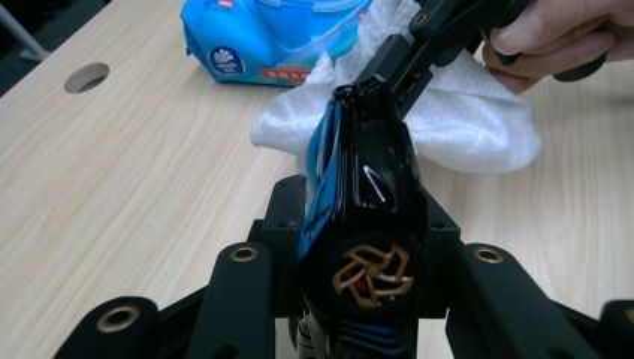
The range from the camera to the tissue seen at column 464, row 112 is 15 cm.
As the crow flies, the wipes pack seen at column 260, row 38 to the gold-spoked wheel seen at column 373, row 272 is 24 cm.
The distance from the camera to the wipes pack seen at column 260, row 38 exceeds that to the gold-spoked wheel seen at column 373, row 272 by 19 cm.
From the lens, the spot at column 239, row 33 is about 26 cm away.
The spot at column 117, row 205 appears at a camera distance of 25 cm.
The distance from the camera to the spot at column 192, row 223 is 23 cm.
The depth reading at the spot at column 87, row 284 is 22 cm.
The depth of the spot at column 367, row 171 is 7 cm.
